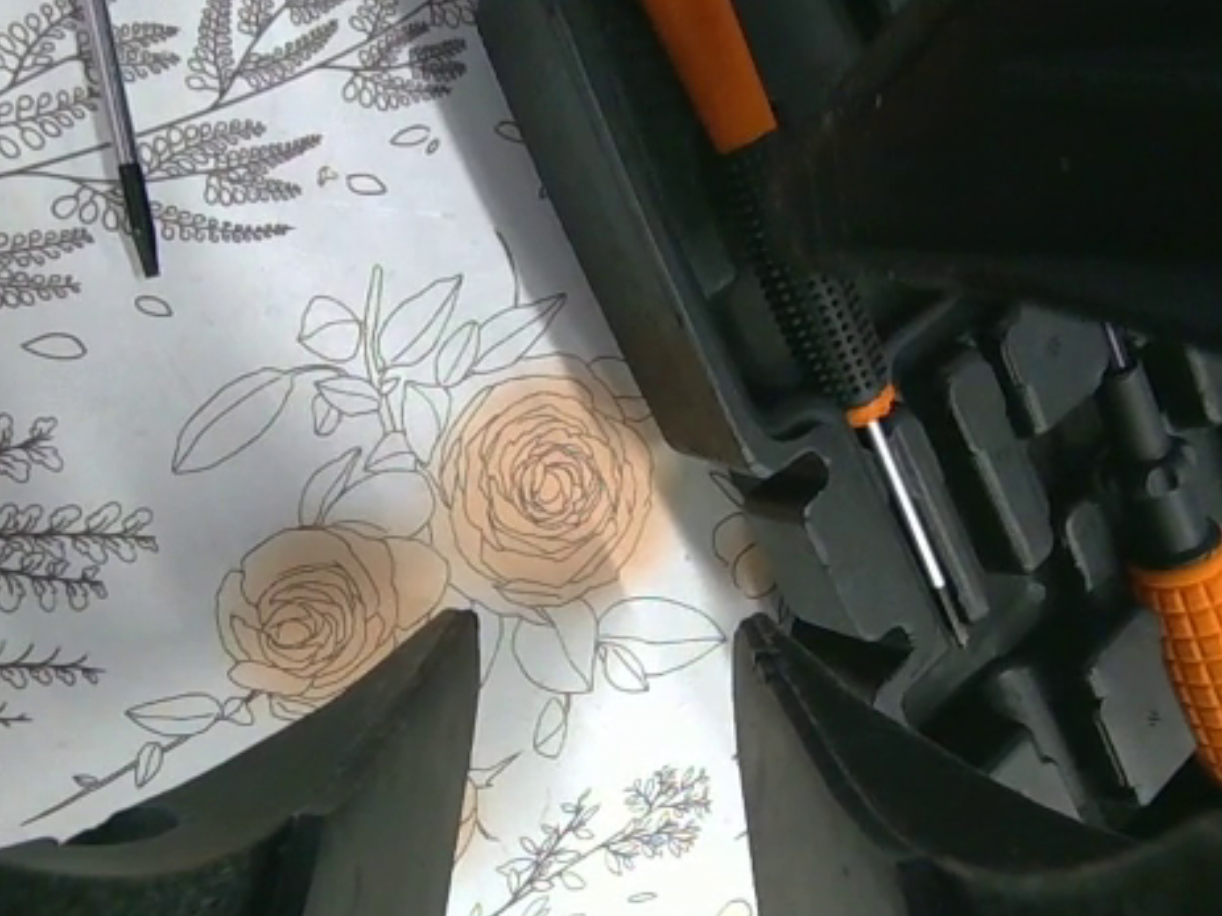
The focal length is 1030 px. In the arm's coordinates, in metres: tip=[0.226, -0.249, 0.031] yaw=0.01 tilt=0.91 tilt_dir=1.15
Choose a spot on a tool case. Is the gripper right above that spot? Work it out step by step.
Tool case: pixel (1057, 703)
Spot straight below the gripper: (540, 610)
Error right in the picture ≈ 0.099 m
Error up in the picture ≈ -0.023 m
Picture right, in the arm's axes = (cos(yaw), sin(yaw)) = (cos(0.01), sin(0.01)) = (1.000, 0.010)
Picture up, in the arm's axes = (-sin(yaw), cos(yaw)) = (-0.010, 1.000)
Move = error right × picture right + error up × picture up = 0.099 × (1.000, 0.010) + (-0.023) × (-0.010, 1.000) = (0.099, -0.022) m
Goal = tip + move = (0.226, -0.249) + (0.099, -0.022) = (0.325, -0.271) m
Distance to move = √(0.099² + (-0.022)²) = 0.101 m
Lined up (within 0.02 m)? 0.101 ≥ 0.02, so no
